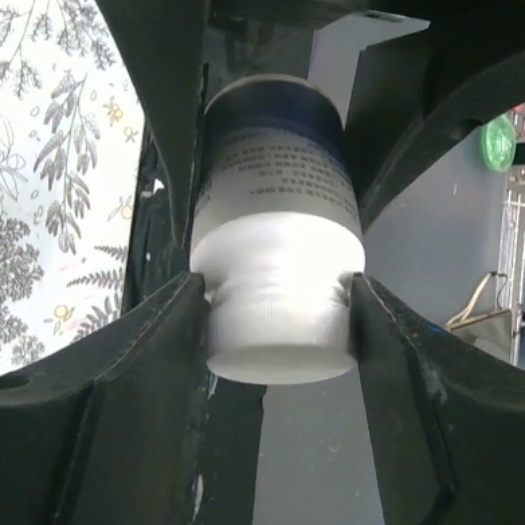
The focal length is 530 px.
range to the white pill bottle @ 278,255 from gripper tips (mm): 19
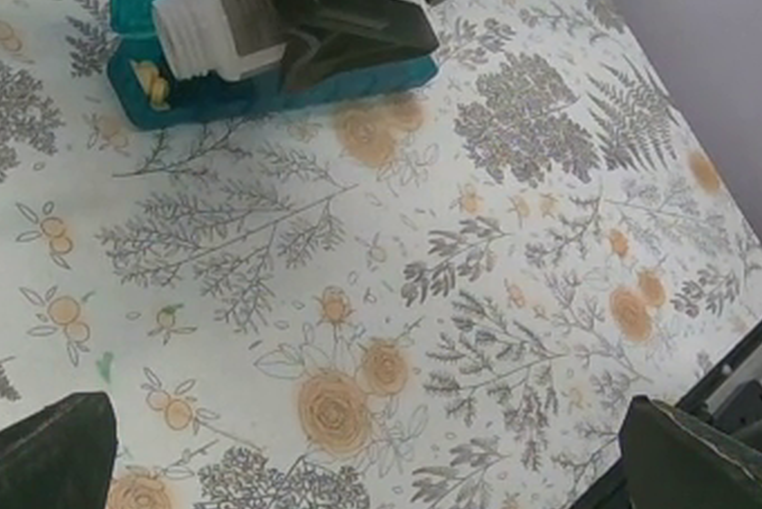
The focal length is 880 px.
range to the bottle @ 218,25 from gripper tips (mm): 265
